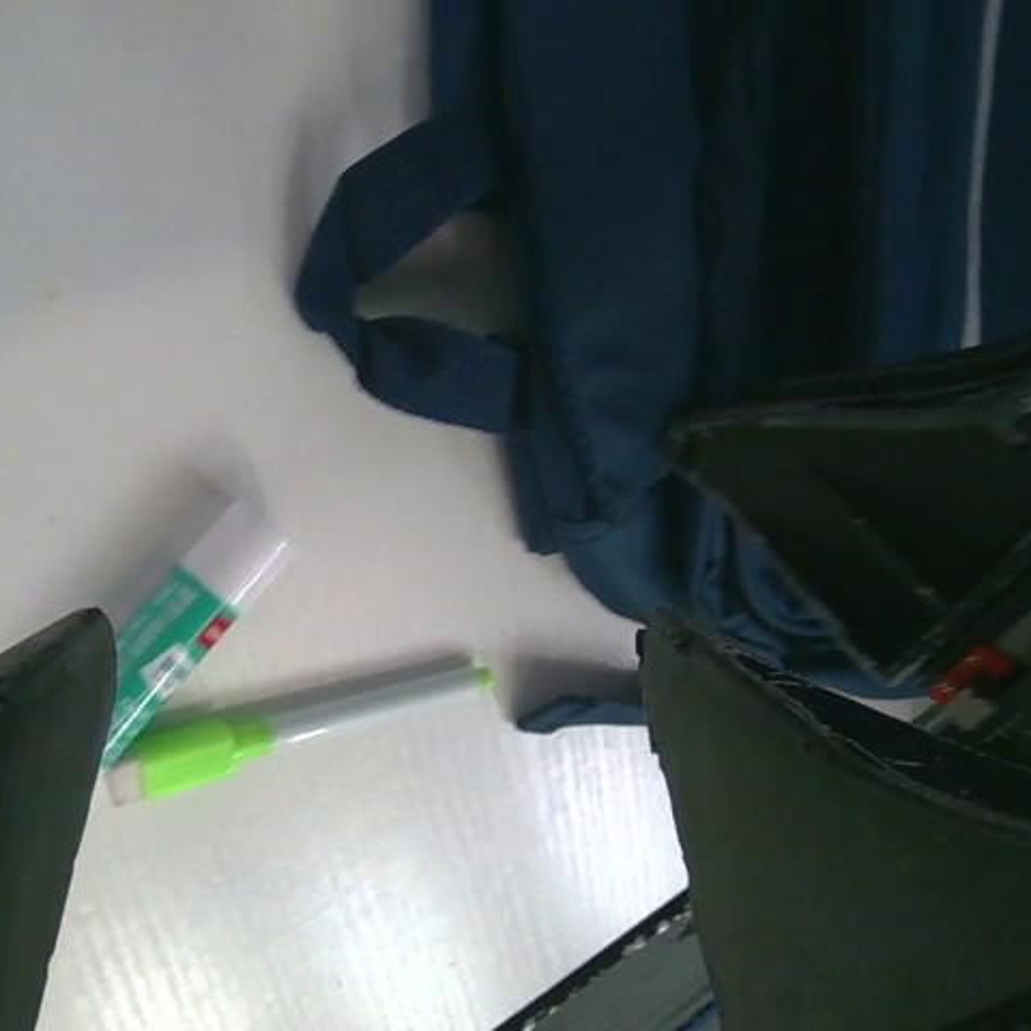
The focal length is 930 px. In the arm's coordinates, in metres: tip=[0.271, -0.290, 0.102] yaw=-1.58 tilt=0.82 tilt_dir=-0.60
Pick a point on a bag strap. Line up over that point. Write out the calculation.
Bag strap: at (439, 370)
Where the gripper would land: (186, 520)
Error right in the image ≈ 0.058 m
Error up in the image ≈ 0.036 m
Image right, in the arm's axes = (cos(yaw), sin(yaw)) = (cos(-1.58), sin(-1.58)) = (-0.009, -1.000)
Image up, in the arm's axes = (-sin(yaw), cos(yaw)) = (1.000, -0.009)
Move = error right · image right + error up · image up = 0.058 · (-0.009, -1.000) + 0.036 · (1.000, -0.009) = (0.035, -0.058) m
Goal = tip + move = (0.271, -0.290) + (0.035, -0.058) = (0.306, -0.348) m
Length of the move = √(0.035² + (-0.058)²) = 0.068 m
Lined up before moving (within 0.02 m)? 0.068 ≥ 0.02, so no
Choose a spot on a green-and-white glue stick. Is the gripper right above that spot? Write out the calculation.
Green-and-white glue stick: at (230, 563)
Where the gripper would land: (186, 520)
Error right in the image ≈ 0.005 m
Error up in the image ≈ -0.008 m
Image right, in the arm's axes = (cos(yaw), sin(yaw)) = (cos(-1.58), sin(-1.58)) = (-0.009, -1.000)
Image up, in the arm's axes = (-sin(yaw), cos(yaw)) = (1.000, -0.009)
Move = error right · image right + error up · image up = 0.005 · (-0.009, -1.000) + (-0.008) · (1.000, -0.009) = (-0.008, -0.005) m
Goal = tip + move = (0.271, -0.290) + (-0.008, -0.005) = (0.263, -0.295) m
Length of the move = √((-0.008)² + (-0.005)²) = 0.009 m
Lined up (within 0.02 m)? 0.009 < 0.02, so yes
